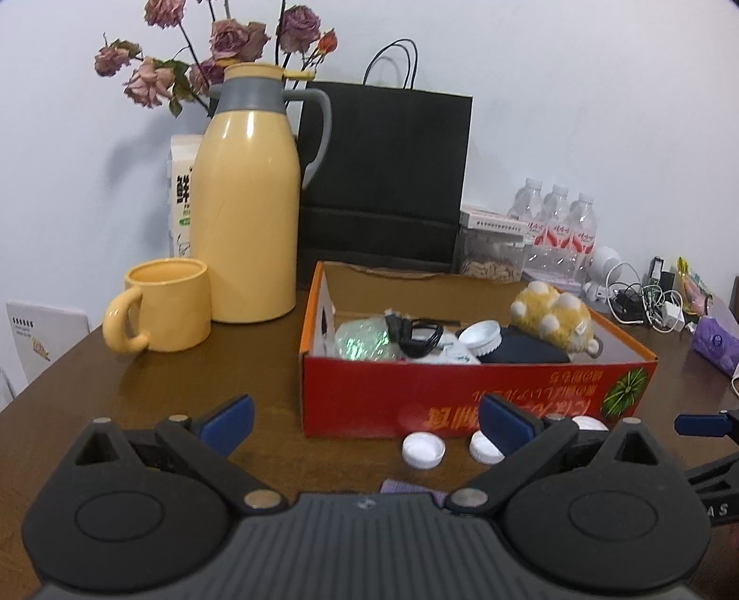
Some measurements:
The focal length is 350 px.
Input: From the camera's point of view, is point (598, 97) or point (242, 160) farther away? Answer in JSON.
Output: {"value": "point (598, 97)"}
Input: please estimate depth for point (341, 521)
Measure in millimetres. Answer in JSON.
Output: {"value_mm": 52}
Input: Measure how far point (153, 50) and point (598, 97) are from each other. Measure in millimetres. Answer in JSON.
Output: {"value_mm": 924}
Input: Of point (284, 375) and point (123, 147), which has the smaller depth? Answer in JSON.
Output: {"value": "point (284, 375)"}
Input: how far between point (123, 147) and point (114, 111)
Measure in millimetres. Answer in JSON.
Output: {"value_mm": 94}
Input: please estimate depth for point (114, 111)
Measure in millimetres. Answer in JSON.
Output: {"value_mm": 521}
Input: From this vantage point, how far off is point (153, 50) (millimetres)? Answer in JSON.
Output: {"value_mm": 479}
